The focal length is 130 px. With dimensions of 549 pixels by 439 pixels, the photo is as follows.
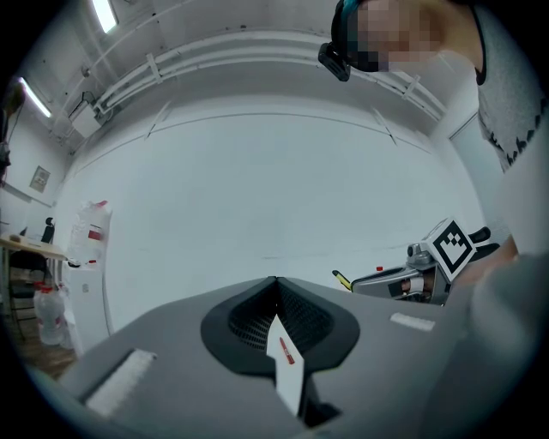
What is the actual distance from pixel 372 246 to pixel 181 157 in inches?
53.02

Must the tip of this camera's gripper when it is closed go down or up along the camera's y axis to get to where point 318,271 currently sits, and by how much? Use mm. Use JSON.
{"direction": "down", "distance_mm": 204}

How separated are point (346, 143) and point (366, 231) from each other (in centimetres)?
66.4

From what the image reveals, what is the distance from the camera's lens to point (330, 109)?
3.156 feet

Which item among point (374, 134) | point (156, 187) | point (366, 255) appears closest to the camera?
point (366, 255)

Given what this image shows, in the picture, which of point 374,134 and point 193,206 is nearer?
point 193,206

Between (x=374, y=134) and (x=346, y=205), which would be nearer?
(x=346, y=205)

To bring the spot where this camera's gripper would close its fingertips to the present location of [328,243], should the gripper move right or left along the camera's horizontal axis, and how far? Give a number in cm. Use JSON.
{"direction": "right", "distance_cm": 26.1}

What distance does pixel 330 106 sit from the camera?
97.8 cm

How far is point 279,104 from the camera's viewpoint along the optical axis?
93.6 centimetres

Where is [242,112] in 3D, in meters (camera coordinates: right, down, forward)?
(-0.274, -0.871, 0.882)

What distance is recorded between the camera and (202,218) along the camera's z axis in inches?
24.69

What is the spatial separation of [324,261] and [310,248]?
100 millimetres

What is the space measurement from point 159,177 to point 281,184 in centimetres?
84.3

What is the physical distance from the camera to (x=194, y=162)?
729 millimetres

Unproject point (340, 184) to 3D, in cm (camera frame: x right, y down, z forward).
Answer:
(39.4, -19.8, 71.8)

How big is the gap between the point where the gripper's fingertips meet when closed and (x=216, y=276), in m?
0.568

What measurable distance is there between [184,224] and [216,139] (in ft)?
2.041

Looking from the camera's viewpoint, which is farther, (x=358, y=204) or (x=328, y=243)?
(x=358, y=204)

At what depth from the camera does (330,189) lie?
70.4cm

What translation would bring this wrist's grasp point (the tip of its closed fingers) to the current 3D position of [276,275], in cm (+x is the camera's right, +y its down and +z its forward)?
(-0.2, 21.3, 45.1)

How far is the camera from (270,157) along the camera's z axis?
2.463ft

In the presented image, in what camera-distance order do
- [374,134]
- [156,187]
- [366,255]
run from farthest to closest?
[374,134], [156,187], [366,255]

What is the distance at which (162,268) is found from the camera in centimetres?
53.6

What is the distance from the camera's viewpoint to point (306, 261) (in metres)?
0.586

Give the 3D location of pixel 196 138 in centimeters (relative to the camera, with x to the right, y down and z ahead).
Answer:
(-58.9, -59.5, 79.4)

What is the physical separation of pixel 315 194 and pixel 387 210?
0.515m
